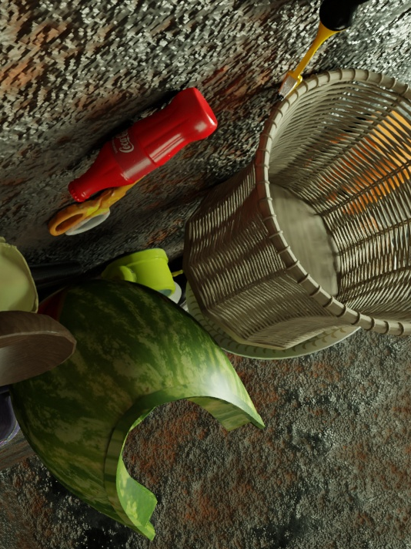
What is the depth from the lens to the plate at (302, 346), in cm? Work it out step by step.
Opposite edges: (183, 260), (359, 328)
Physical span parallel to the image plane ≈ 22.0 cm
Span in pixels = √((359 − 183)² + (328 − 260)²) = 189 px
Focal length ≈ 710 px
Depth = focal length × physical span / span in pixels = 710 × 22.0 / 189 = 82.6 cm
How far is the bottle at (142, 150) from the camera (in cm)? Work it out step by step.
Opposite edges: (69, 193), (209, 104)
Physical span parallel to the image plane ≈ 12.1 cm
Span in pixels = √((209 − 69)² + (193 − 104)²) = 166 px
Depth = focal length × physical span / span in pixels = 710 × 12.1 / 166 = 51.8 cm
